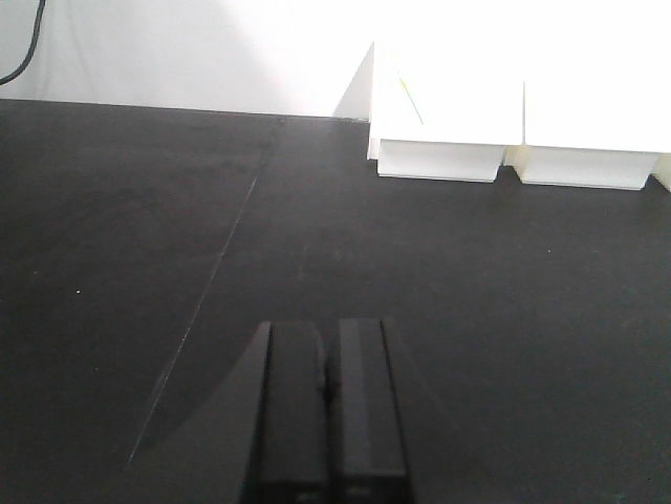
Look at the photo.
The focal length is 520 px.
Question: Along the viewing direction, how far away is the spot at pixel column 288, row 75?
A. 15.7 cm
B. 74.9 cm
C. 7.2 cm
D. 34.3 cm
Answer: B

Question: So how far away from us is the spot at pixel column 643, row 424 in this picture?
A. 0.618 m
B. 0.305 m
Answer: B

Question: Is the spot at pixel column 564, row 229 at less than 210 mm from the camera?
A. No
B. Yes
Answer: A

